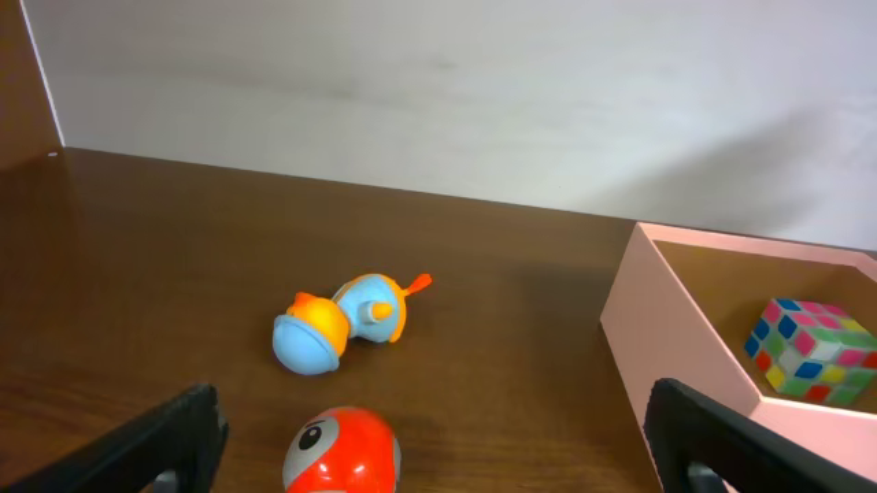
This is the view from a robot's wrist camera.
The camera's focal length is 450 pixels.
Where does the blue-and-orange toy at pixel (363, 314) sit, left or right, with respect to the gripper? left
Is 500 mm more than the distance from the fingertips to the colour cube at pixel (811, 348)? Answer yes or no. yes
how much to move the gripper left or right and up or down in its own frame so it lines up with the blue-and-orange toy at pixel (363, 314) 0.055 m to the left / 0.117 m down
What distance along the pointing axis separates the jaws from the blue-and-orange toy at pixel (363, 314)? 0.203 m
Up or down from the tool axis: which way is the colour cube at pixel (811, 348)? down
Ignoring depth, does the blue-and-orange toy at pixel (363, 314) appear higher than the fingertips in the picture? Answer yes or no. yes
